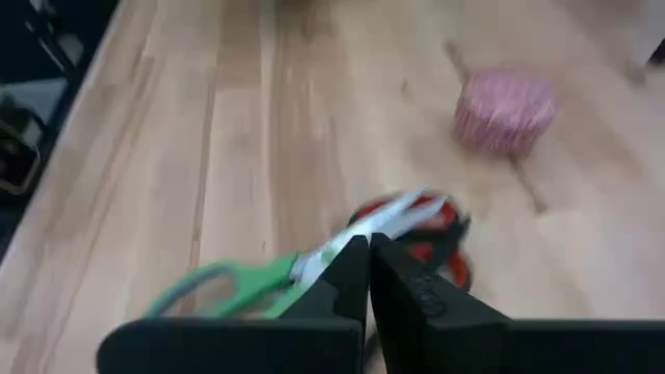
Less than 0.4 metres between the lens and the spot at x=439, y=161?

yes

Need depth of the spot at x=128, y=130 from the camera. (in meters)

0.296 metres

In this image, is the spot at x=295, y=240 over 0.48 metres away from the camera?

no

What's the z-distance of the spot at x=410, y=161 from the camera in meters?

0.252 metres

